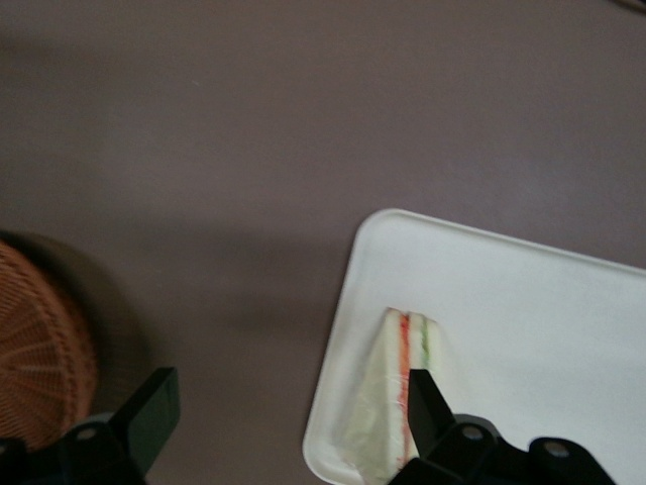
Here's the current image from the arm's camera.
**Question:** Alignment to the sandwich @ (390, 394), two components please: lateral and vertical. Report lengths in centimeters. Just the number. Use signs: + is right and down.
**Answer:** [6.9, 10.2]

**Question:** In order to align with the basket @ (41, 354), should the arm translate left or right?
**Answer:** left

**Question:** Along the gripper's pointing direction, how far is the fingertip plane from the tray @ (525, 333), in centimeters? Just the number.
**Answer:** 17.7

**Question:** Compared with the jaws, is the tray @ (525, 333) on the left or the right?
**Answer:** right

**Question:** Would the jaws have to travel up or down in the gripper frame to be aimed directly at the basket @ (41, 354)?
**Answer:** down

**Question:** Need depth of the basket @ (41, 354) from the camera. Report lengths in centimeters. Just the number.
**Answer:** 38.6

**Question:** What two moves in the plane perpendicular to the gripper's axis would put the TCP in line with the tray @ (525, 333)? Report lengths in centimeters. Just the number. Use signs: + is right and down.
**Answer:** [19.2, 5.5]

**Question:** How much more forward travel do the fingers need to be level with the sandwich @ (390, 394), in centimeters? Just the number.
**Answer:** 15.9

